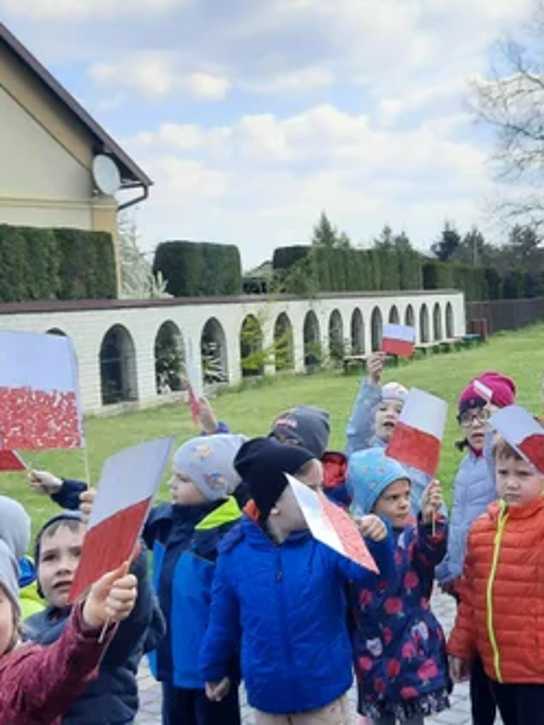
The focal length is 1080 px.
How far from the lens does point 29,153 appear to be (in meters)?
22.6

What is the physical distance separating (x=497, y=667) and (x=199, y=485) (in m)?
1.30

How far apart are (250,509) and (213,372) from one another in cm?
1901

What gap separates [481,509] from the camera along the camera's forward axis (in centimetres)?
490

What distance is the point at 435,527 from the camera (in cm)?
383

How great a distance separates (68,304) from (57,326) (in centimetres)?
56

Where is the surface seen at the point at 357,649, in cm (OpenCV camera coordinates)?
(33, 113, 419)

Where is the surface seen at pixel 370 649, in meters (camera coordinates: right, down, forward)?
(0.38, 1.12, 4.16)

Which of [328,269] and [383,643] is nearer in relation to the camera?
[383,643]

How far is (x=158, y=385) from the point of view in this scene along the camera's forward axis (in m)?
20.4

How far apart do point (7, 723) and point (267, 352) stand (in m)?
22.0

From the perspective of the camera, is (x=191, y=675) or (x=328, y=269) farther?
(x=328, y=269)

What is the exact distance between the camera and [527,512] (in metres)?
3.96

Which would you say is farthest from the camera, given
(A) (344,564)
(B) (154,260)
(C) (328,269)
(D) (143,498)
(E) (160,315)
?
(C) (328,269)

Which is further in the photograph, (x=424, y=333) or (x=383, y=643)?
(x=424, y=333)

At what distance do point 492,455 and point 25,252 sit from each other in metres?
15.6

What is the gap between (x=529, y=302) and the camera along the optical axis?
49.5 m

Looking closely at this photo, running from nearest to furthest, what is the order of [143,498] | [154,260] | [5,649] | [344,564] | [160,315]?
[143,498]
[5,649]
[344,564]
[160,315]
[154,260]

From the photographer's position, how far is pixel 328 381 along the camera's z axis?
2404cm

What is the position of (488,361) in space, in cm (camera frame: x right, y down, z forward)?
(548, -3, 2688)

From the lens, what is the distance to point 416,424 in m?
3.82

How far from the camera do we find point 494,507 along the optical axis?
413cm

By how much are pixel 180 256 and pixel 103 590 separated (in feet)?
79.6
